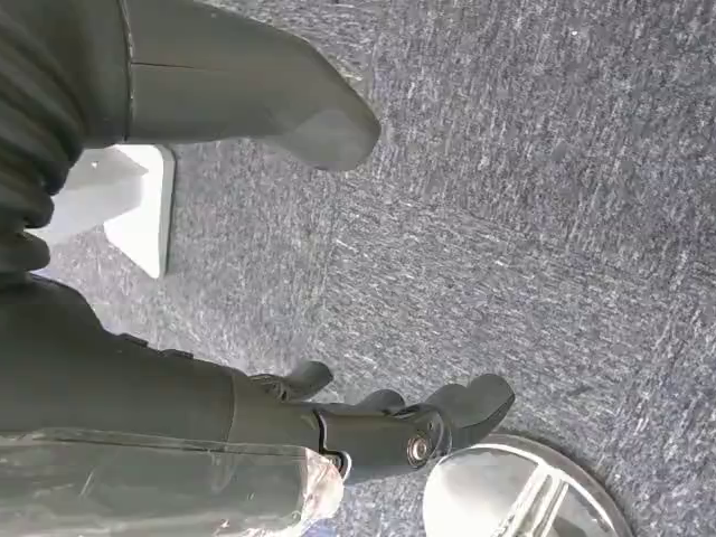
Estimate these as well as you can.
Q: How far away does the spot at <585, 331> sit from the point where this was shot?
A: 20.2 inches
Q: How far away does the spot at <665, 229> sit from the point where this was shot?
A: 17.8 inches
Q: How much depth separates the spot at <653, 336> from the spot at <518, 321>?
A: 3.0 inches
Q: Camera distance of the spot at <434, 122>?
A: 22.1 inches
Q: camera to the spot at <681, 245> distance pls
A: 17.6 inches
